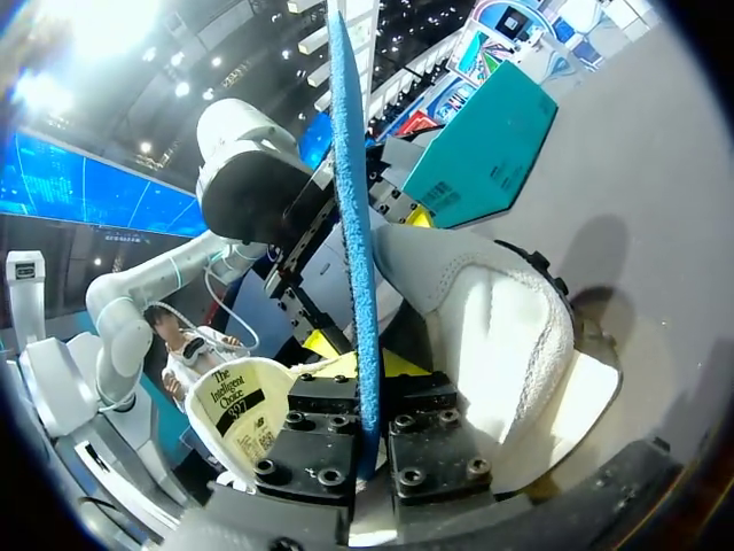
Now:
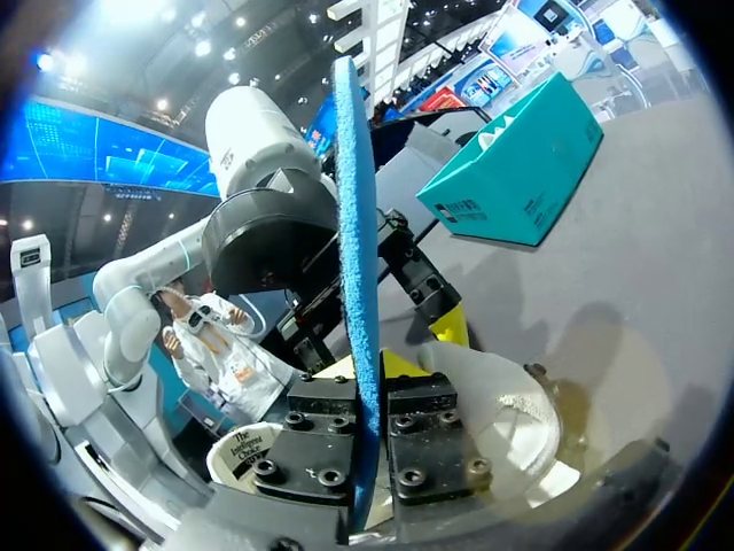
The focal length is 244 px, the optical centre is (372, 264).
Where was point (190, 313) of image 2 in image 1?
[185, 345]
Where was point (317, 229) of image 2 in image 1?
[296, 170]
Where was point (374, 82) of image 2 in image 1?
hidden
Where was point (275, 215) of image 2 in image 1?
[258, 151]
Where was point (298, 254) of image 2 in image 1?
[280, 194]
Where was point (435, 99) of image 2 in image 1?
[409, 124]
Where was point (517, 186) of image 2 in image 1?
[479, 156]
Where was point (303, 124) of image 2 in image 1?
hidden
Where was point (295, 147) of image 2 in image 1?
[277, 130]
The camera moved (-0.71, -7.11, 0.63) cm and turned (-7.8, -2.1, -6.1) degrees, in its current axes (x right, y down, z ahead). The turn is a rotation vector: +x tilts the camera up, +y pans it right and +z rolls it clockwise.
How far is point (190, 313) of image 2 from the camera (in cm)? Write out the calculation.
Same point in image 1: (185, 345)
Lens distortion: too large to triangulate
Estimated depth ≈ 103.8 cm
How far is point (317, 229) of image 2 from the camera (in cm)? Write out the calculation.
Same point in image 1: (296, 170)
Lens distortion: too large to triangulate
Estimated depth ≈ 13.9 cm
